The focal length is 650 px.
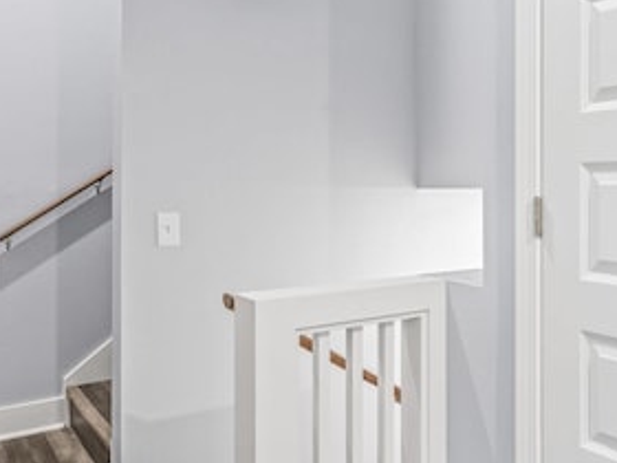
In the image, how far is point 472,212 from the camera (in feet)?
10.0

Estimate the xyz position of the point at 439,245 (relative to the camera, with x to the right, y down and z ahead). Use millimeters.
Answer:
(620, 64, 3020)

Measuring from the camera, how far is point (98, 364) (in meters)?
3.50

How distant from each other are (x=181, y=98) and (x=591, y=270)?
159 cm

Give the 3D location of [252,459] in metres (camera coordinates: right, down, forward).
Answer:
(-0.12, 0.53, 1.56)

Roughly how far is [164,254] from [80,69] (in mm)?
1437

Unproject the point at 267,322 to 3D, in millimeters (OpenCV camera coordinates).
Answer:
(-89, 210, 1538)

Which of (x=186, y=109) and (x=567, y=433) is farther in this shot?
(x=186, y=109)

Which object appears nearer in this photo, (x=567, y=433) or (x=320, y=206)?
(x=567, y=433)

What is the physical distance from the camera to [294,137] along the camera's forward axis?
2646 millimetres

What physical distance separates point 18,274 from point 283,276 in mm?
1442

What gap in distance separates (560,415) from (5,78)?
9.47ft

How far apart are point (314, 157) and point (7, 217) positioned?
61.8 inches

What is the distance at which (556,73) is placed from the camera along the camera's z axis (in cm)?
148

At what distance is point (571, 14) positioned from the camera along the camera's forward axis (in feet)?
4.70

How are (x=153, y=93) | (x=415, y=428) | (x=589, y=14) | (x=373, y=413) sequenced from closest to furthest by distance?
(x=589, y=14) < (x=415, y=428) < (x=153, y=93) < (x=373, y=413)

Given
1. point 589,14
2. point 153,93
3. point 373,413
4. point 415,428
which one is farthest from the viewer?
point 373,413

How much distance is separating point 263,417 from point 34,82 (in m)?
2.40

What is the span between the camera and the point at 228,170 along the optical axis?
2521 mm

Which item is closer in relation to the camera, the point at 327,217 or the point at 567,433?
the point at 567,433

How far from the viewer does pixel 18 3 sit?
127 inches

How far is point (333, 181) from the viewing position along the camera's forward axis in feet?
8.99

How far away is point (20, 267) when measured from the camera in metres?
3.30
